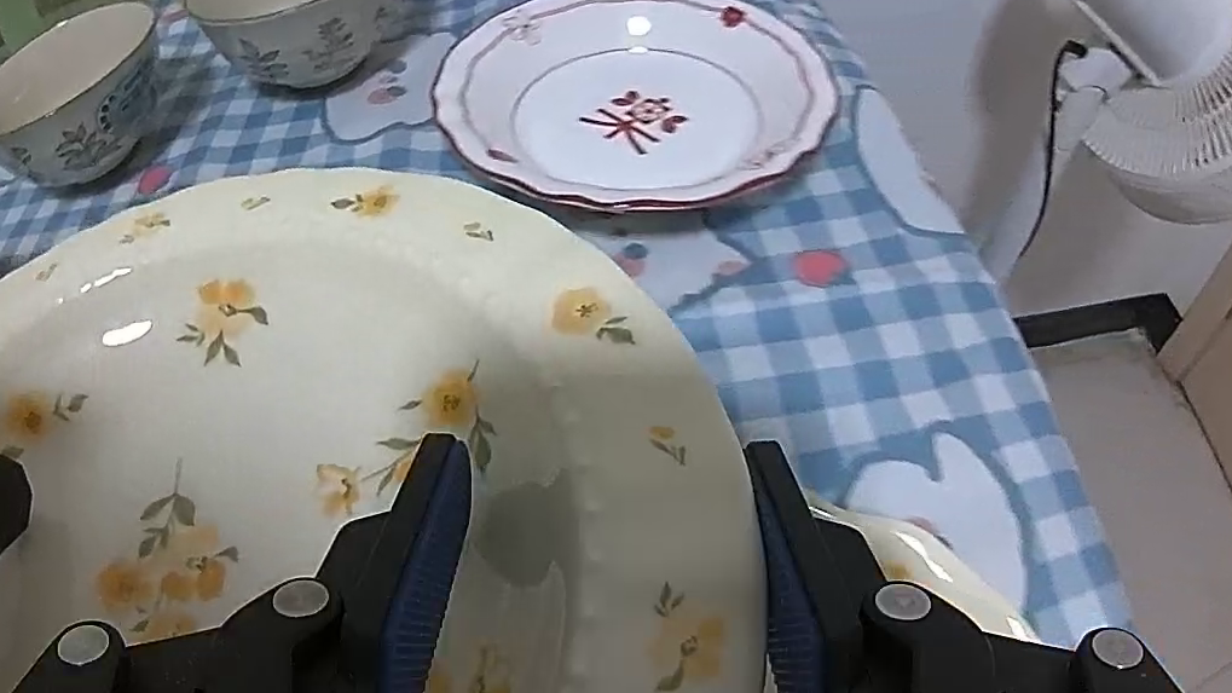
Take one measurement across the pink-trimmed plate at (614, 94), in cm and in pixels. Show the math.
Actual size ~ 17.5 cm
Edge pixels: (434, 97), (837, 97)
Size in pixels = 837 - 434 = 403 px
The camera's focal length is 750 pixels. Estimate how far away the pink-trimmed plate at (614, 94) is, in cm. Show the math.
Distance from the camera = focal length * actual size / size in pixels = 750 * 17.5 / 403 = 32.6 cm
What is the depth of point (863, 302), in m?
0.27
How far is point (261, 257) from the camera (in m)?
0.16
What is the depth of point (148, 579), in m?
0.13
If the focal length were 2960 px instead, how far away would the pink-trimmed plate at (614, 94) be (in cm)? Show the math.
Distance from the camera = focal length * actual size / size in pixels = 2960 * 17.5 / 403 = 128.5 cm
